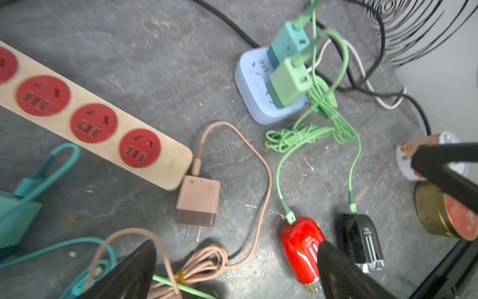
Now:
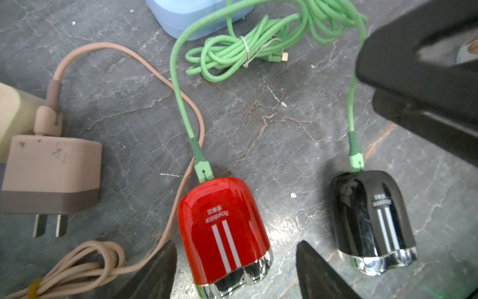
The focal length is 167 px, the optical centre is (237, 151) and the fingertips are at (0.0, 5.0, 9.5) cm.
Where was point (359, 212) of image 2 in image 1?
[356, 238]
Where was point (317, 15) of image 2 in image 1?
[339, 131]
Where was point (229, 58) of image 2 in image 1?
[292, 142]
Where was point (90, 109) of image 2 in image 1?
[207, 159]
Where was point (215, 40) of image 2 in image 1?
[288, 134]
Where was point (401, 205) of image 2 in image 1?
[376, 235]
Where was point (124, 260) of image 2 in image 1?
[227, 260]
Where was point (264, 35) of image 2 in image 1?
[311, 133]
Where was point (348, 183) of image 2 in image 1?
[349, 220]
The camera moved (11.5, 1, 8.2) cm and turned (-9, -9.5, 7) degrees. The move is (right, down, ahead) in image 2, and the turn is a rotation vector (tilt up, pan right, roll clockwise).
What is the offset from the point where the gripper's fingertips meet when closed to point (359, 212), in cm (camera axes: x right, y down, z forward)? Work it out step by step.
Match in image 1: (356, 238)
Lens distortion: small
Corrected for the turn = (356, 238) rotated by (9, 9.5, -7) degrees = (403, 199)
Disparity in x = 403 - 359 = 44 px
Pixels from centre = 403 - 237 = 166 px
Depth = (focal length * move right - pixels from centre * move ahead) / disparity = (167 * 11.5 - 166 * 8.2) / 44 = (1920.5 - 1361.2) / 44 = 559.3 / 44 = 12.7 cm
Right of the camera ≈ 9.3 cm
Down from the camera ≈ 4.4 cm
From the fingertips = (right, down, depth) - fingertips = (9.3, 4.4, 12.7) - (0.0, 5.0, 9.5) = (9.3, -0.6, 3.2) cm
Between the fingers? no
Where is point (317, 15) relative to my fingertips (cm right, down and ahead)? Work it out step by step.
Match in image 1: (339, 131)
Lens distortion: small, but non-square pixels can throw off triangulation
Depth ≈ 11.9 cm
Right of the camera ≈ 5.7 cm
Down from the camera ≈ -9.0 cm
From the fingertips = (right, down, depth) - fingertips = (5.7, -9.0, 11.9) - (0.0, 5.0, 9.5) = (5.7, -14.0, 2.4) cm
Between the fingers? no
